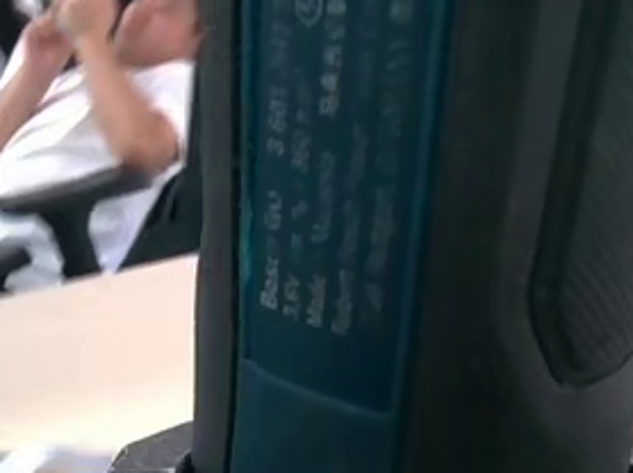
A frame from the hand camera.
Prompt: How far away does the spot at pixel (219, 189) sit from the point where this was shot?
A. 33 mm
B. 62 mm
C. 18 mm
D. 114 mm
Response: B. 62 mm

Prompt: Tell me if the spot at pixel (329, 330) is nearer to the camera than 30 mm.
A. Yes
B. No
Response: B. No

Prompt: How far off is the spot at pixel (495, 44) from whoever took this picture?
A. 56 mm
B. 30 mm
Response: A. 56 mm

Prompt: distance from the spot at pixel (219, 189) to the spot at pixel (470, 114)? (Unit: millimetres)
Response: 18 mm

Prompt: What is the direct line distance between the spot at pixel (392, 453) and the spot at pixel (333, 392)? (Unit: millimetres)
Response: 6 mm

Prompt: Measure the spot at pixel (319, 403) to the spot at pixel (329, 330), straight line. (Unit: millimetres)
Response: 6 mm

